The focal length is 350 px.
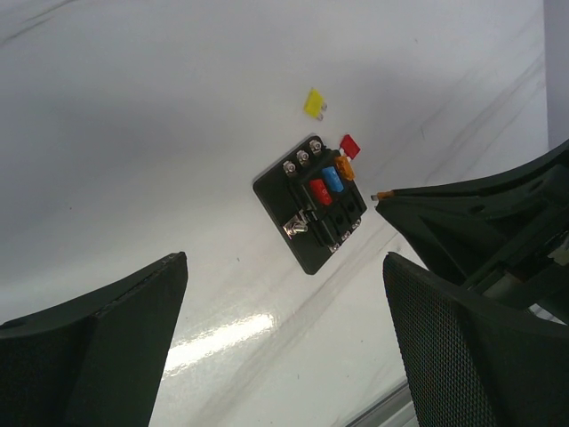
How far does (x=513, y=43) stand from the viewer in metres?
0.477

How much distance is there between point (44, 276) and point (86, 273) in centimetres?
1.9

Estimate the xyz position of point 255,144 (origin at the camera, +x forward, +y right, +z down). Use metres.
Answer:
(0.240, -0.020, -0.049)

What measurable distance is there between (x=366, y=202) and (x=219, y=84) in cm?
16.0

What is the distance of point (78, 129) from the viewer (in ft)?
0.587

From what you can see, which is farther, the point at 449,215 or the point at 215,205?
the point at 215,205

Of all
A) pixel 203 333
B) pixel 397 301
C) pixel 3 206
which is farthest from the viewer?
pixel 203 333

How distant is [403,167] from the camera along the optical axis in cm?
33.7

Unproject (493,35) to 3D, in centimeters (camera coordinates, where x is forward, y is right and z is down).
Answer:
(44.3, 27.0, -23.2)

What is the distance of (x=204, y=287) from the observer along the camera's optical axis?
0.221 meters

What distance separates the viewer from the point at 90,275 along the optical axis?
0.184 m

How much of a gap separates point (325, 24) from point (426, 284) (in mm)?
242

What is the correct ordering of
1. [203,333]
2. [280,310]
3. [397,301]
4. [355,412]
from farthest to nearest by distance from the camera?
[355,412]
[280,310]
[203,333]
[397,301]

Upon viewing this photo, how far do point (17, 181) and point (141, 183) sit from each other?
0.187 feet

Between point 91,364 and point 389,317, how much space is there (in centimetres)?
29.6

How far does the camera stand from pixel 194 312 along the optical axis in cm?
21.8

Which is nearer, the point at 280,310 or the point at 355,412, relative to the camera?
the point at 280,310

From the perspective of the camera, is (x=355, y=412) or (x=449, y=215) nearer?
(x=449, y=215)

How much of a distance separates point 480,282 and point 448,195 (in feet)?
0.185

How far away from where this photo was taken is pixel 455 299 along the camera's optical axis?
90 mm

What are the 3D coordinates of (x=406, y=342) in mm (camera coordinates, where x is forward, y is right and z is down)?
(120, 42, 44)

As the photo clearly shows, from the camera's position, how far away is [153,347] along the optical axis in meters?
0.113

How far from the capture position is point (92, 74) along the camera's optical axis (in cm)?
18.2
